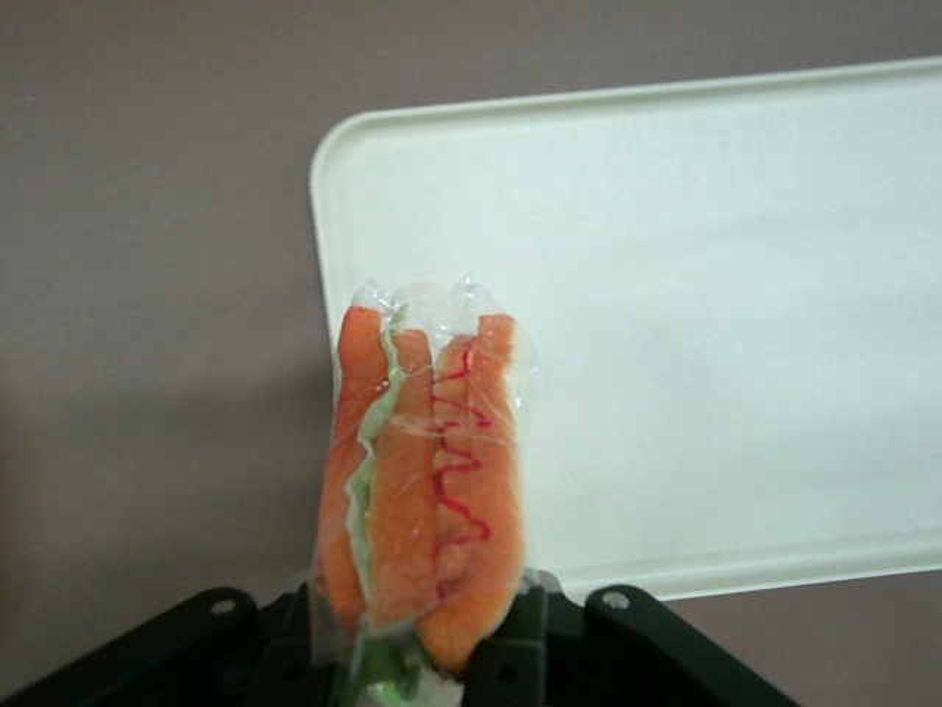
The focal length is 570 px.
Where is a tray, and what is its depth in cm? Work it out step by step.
Location: (707, 295)
Edges: (622, 90), (671, 598)
Size in pixels = sqrt((671 - 622)^2 + (598 - 90)^2) = 510 px
Actual size ≈ 27.0 cm
Distance = focal length * actual size / size in pixels = 570 * 27.0 / 510 = 30.2 cm
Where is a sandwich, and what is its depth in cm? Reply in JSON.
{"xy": [424, 494], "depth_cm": 11.5}
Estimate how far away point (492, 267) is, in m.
0.292
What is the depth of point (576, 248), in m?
0.292
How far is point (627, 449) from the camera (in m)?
0.307
